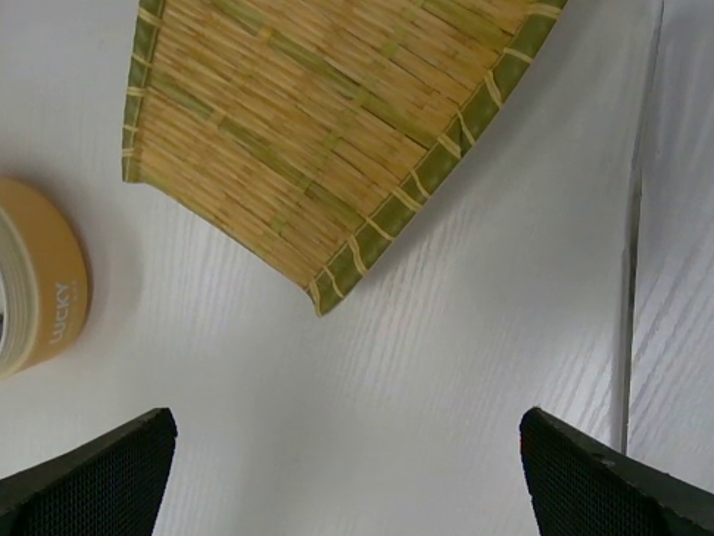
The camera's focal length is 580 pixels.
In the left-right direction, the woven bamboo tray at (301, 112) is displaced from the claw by 21 millimetres left.
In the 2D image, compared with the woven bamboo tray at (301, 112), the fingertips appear lower.
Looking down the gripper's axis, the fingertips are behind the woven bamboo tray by 161 millimetres.
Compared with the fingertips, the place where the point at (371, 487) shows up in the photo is lower.
